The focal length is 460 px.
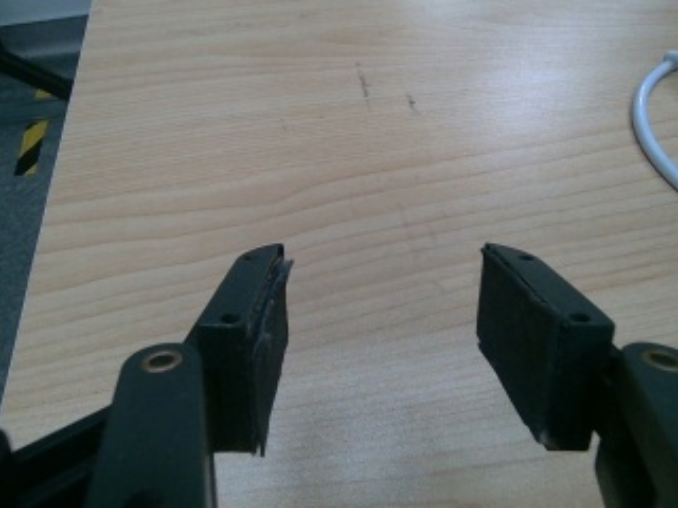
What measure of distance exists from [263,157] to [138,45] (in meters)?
0.122

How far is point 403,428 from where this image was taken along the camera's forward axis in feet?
0.455

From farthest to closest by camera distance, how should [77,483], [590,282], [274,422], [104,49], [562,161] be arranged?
1. [104,49]
2. [562,161]
3. [590,282]
4. [274,422]
5. [77,483]

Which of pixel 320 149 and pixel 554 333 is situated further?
pixel 320 149

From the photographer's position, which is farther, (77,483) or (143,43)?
(143,43)

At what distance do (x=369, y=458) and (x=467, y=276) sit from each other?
73mm

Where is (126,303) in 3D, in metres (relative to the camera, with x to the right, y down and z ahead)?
(-0.077, 0.018, 0.166)

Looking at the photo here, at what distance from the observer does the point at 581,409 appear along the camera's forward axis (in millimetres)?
77

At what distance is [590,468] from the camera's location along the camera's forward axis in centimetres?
13.1

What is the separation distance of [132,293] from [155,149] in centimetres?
7.7

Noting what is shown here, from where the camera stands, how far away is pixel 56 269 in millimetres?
176

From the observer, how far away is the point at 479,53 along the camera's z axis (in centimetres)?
24.6

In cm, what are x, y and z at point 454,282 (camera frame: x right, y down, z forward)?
(4.2, 1.0, 16.7)

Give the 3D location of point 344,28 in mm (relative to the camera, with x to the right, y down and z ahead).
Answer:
(3, -129, 262)

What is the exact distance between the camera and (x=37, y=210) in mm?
1004

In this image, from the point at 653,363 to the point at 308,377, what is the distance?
4.00 inches

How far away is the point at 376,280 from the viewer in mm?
168

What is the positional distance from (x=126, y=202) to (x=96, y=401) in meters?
0.085

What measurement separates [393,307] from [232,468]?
7.2cm

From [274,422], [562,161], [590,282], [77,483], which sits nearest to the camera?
[77,483]

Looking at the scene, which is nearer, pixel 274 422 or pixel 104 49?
pixel 274 422

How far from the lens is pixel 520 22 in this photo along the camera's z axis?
26.2 cm

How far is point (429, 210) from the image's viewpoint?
0.186m
